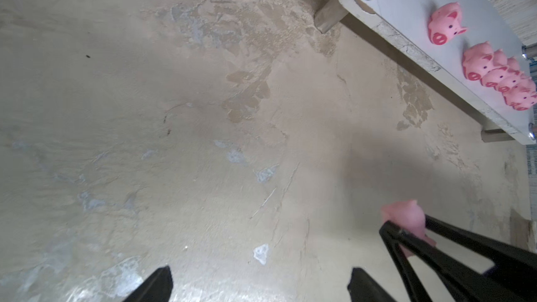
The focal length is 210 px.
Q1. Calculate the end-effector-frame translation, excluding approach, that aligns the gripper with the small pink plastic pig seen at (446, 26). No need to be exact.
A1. Right by 22 centimeters and up by 9 centimeters

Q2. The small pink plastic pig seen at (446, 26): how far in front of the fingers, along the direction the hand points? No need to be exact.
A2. Approximately 21 centimeters

